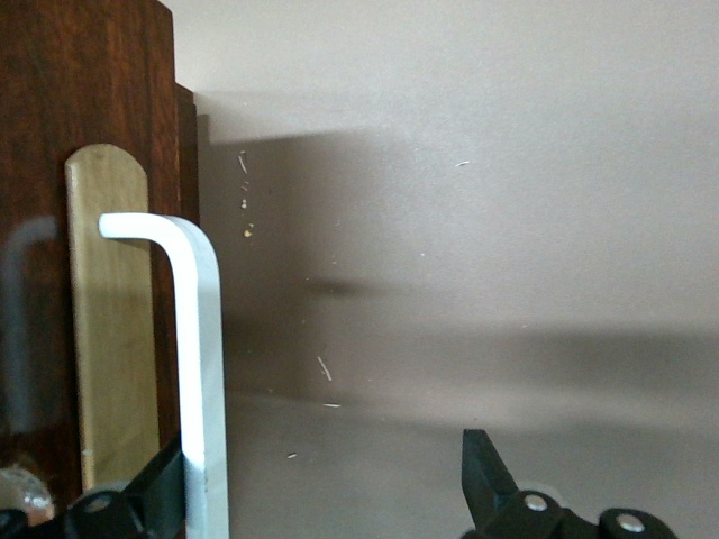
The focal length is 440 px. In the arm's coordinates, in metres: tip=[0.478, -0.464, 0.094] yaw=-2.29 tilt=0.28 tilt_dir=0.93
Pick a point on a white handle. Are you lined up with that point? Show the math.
White handle: at (185, 244)
Going straight down, the gripper lands at: (394, 357)
Error right in the image: about -0.033 m
Error up in the image: about 0.075 m
Image right, in the arm's axes = (cos(yaw), sin(yaw)) = (cos(-2.29), sin(-2.29)) = (-0.659, -0.752)
Image up, in the arm's axes = (-sin(yaw), cos(yaw)) = (0.752, -0.659)
Move = error right * image right + error up * image up = -0.033 * (-0.659, -0.752) + 0.075 * (0.752, -0.659) = (0.078, -0.025) m
Target = tip + move = (0.478, -0.464) + (0.078, -0.025) = (0.556, -0.489) m
Distance to move = sqrt(0.078^2 + (-0.025)^2) = 0.082 m
Lined up (within 0.02 m)? 0.082 >= 0.02, so no
